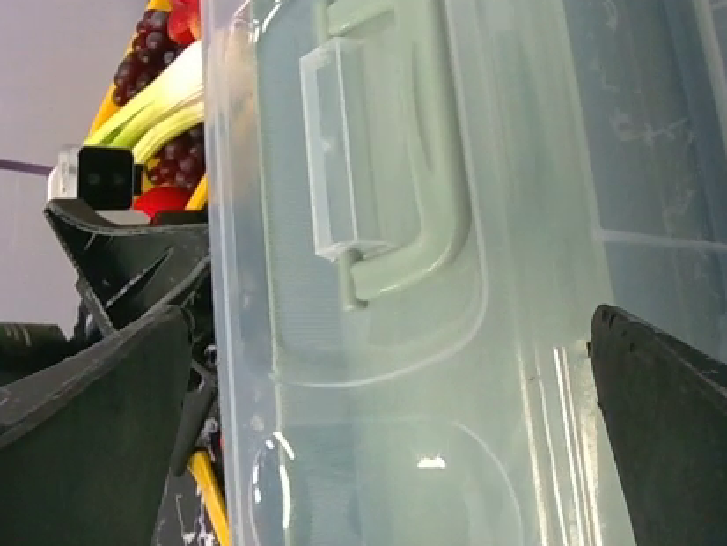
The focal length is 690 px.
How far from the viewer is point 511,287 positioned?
0.20 m

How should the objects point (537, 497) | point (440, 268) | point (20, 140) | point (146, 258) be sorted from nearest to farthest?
point (537, 497) < point (440, 268) < point (146, 258) < point (20, 140)

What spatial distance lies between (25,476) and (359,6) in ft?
0.69

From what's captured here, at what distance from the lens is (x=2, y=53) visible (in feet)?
2.63

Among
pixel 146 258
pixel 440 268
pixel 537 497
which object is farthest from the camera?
pixel 146 258

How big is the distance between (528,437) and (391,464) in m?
0.06

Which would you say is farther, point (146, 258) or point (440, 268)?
point (146, 258)

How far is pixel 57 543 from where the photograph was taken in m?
0.09

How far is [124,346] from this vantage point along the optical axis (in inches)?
4.65

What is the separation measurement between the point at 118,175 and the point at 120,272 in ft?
0.36

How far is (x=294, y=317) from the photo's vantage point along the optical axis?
0.28 m

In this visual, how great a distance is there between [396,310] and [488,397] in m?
0.05

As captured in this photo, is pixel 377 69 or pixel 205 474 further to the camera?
pixel 205 474

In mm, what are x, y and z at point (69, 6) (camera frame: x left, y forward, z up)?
(360, 843, 327)

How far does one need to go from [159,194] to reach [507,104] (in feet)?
1.77

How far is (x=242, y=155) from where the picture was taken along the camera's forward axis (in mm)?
314

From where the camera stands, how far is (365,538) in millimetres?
242

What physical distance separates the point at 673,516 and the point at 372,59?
18.7 cm

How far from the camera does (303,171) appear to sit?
0.28m

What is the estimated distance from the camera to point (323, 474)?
0.26 m

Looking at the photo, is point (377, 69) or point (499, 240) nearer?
point (499, 240)

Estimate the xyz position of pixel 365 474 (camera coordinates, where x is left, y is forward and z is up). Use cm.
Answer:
(-0.1, 24.3, -7.0)

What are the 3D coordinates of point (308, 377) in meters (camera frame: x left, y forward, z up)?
(0.021, 0.270, -0.040)
